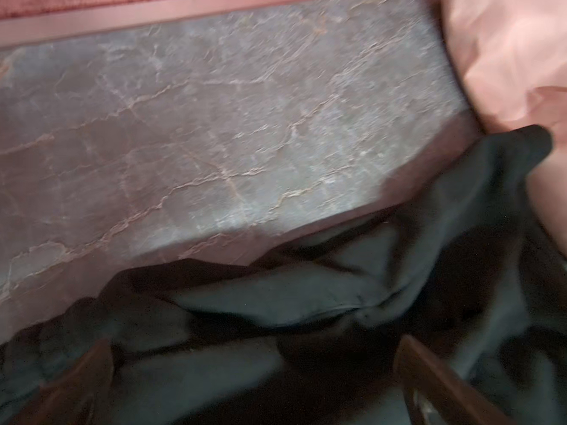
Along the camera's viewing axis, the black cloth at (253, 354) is 6.0 inches out.
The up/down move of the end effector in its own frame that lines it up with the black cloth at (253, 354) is 2.1 inches down.
